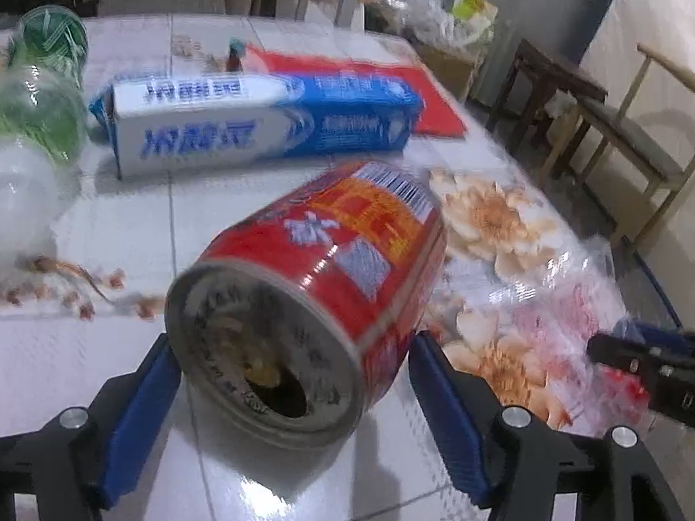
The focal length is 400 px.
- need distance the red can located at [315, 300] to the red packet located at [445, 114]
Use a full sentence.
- The straight-line distance between the red can and the red packet is 0.312 m.
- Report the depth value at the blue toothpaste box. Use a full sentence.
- The image puts the blue toothpaste box at a depth of 0.221 m.
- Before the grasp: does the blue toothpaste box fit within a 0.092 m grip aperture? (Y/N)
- Y.
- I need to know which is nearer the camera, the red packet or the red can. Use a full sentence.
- Comparing how far the red packet and the red can are from the camera, the nearer is the red can.
